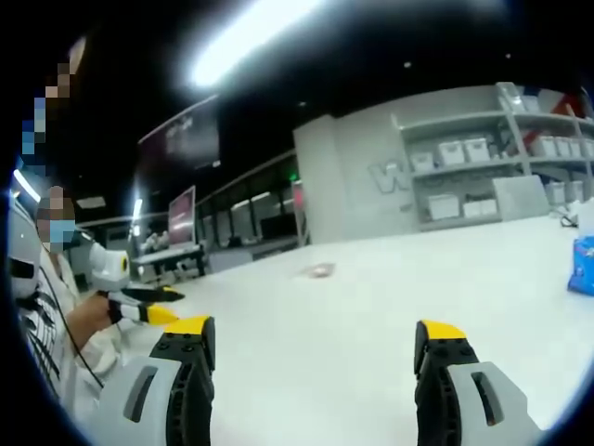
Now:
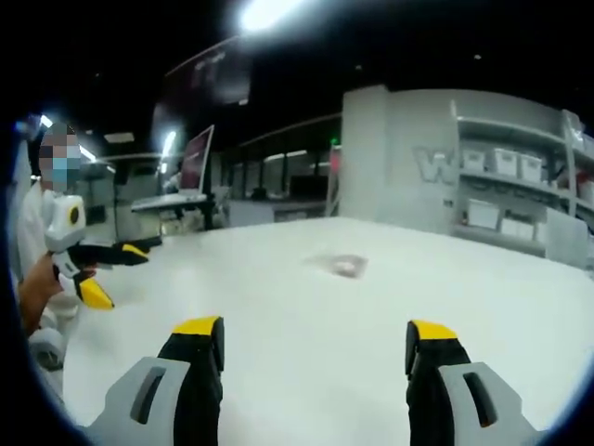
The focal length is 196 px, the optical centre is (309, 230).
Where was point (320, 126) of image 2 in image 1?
[278, 166]
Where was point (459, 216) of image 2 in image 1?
[422, 215]
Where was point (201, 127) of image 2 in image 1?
[182, 188]
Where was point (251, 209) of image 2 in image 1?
[231, 257]
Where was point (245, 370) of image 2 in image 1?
[269, 327]
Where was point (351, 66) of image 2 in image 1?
[296, 104]
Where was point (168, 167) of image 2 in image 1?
[141, 229]
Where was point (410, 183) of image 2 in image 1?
[371, 199]
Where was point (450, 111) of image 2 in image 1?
[392, 124]
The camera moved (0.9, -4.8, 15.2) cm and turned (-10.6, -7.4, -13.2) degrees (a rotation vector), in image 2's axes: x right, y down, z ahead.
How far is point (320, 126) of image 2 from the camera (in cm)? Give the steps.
In image 1: (278, 166)
Lens distortion: too large to triangulate
Depth ≈ 350.6 cm
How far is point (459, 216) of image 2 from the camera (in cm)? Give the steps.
In image 1: (422, 215)
Lens distortion: too large to triangulate
Depth ≈ 183.4 cm
